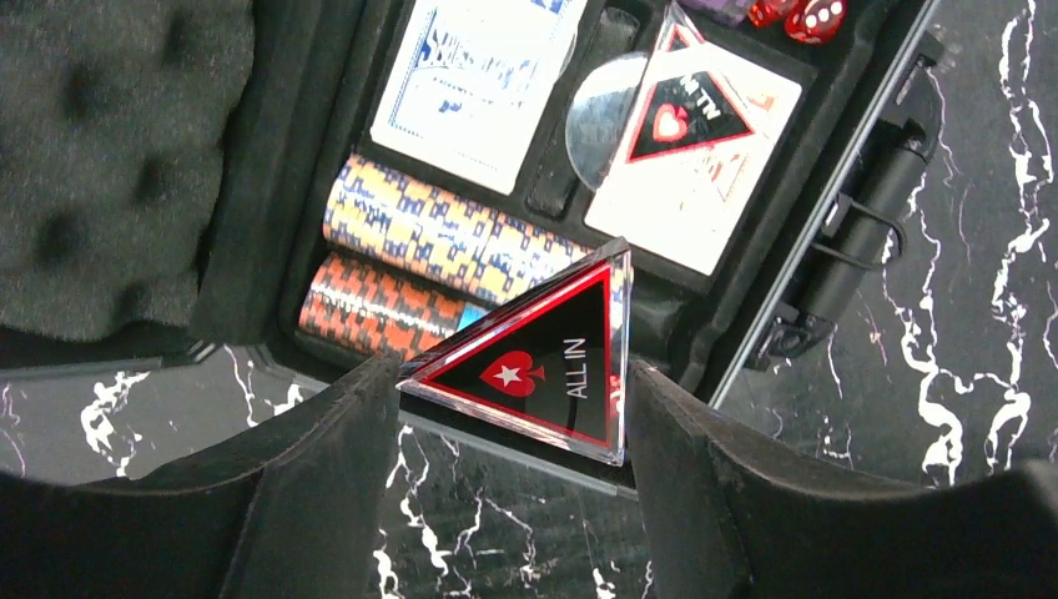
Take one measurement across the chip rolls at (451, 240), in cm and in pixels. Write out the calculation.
Actual size: about 3.9 cm
Edges: (435, 282), (468, 199)
Size in pixels = sqrt((468 - 435)^2 + (282 - 199)^2) = 89 px
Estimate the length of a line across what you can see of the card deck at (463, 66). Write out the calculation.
Actual size: about 6.5 cm
Edges: (402, 44), (548, 98)
Size in pixels = sqrt((548 - 402)^2 + (98 - 44)^2) = 156 px
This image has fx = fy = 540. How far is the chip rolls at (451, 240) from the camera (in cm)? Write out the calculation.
Depth = focal length * actual size / size in pixels = 540 * 3.9 / 89 = 23.7 cm
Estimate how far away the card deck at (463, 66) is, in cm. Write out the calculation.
Depth = focal length * actual size / size in pixels = 540 * 6.5 / 156 = 22.5 cm
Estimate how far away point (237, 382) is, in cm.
29.6
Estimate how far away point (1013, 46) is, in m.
0.259
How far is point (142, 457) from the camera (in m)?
0.307
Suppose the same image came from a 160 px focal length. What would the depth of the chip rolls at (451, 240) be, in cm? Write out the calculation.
Depth = focal length * actual size / size in pixels = 160 * 3.9 / 89 = 7.0 cm
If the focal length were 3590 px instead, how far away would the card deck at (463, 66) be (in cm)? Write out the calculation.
Depth = focal length * actual size / size in pixels = 3590 * 6.5 / 156 = 149.6 cm
